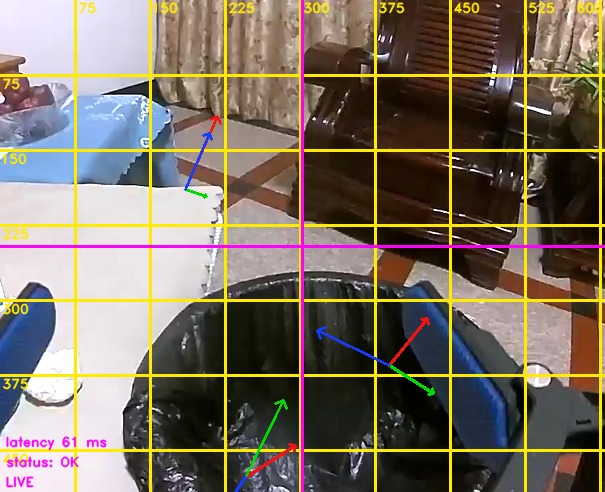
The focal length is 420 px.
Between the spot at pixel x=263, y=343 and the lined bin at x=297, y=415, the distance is 10.0 cm.
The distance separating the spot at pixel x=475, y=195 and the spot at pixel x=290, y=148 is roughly 114.3 cm.
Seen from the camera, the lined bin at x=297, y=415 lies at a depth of 47.2 cm.
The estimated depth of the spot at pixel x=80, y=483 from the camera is 27.3 cm.
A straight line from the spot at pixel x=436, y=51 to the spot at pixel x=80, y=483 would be 181.1 cm long.
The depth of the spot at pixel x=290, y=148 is 211.9 cm.
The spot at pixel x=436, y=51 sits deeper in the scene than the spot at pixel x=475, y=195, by 37.3 cm.
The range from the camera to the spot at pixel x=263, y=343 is 47.0 cm.
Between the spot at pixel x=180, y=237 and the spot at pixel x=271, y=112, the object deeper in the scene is the spot at pixel x=271, y=112.
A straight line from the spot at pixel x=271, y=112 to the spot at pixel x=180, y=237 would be 192.9 cm long.
